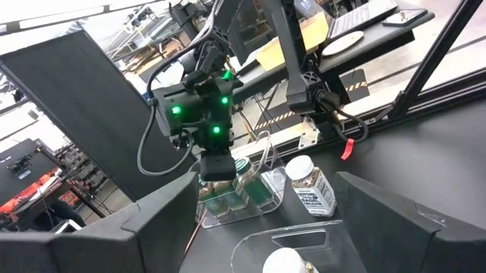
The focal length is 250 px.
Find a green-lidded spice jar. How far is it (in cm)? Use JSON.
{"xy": [254, 184], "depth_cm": 50.3}
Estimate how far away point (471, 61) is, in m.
0.511
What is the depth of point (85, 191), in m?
3.196
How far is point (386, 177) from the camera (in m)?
0.415
